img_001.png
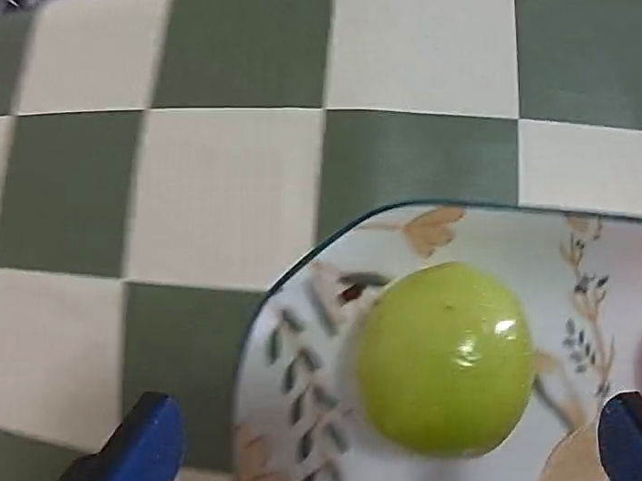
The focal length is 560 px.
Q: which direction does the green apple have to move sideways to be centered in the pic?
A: Left
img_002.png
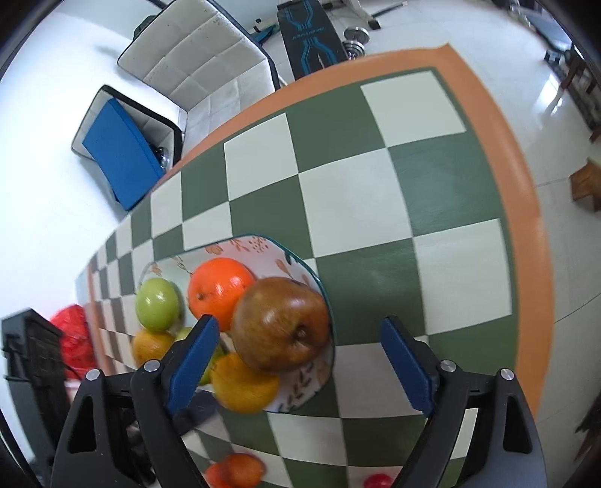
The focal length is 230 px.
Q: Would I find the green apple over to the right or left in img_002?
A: Left
